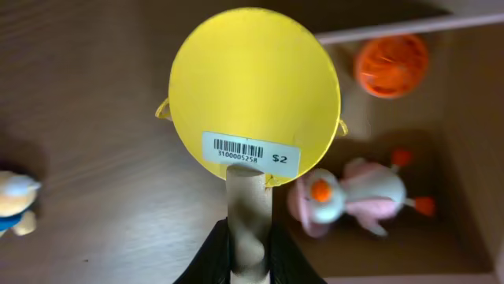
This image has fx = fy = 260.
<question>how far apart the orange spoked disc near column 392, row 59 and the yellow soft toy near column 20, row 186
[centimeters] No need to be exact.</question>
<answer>about 39 cm</answer>
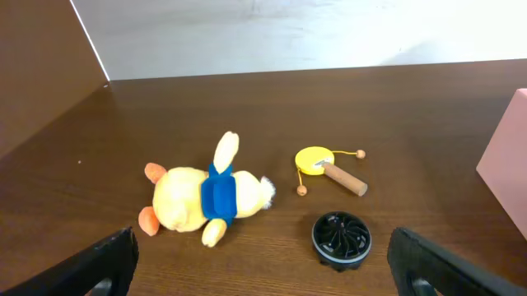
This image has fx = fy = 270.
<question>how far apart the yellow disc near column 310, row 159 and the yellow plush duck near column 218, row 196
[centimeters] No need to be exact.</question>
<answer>about 14 cm</answer>
